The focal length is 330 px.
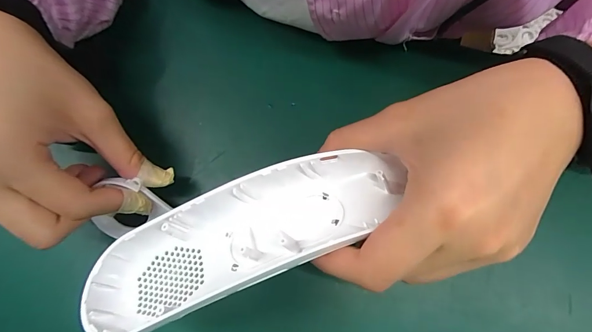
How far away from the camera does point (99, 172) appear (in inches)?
9.25

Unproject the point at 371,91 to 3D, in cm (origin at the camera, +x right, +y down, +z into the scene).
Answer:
(6.7, -6.5, 28.6)

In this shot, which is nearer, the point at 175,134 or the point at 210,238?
the point at 210,238

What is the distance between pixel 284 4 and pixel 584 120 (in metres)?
0.204

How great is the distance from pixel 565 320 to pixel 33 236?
317 millimetres

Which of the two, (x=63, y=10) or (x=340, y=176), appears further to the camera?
(x=63, y=10)

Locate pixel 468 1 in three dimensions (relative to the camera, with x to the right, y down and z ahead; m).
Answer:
(0.107, -0.101, 0.198)

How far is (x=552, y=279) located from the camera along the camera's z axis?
0.677 ft

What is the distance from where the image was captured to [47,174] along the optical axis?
177 mm

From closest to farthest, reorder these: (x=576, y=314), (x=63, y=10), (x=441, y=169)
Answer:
1. (x=441, y=169)
2. (x=576, y=314)
3. (x=63, y=10)

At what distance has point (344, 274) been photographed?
137 millimetres

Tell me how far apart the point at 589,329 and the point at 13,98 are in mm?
353

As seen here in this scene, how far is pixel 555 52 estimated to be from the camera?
0.456 feet

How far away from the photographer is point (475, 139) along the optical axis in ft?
0.404

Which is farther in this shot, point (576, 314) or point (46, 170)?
point (576, 314)

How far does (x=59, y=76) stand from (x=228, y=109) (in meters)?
0.119

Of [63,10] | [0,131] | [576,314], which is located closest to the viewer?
[0,131]

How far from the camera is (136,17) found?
29.6 cm

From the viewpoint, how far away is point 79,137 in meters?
0.201

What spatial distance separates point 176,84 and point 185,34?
1.88 inches

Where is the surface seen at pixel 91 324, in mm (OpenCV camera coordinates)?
(-92, 73, 159)

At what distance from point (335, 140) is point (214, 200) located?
6.8cm

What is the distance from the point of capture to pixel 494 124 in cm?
12.6
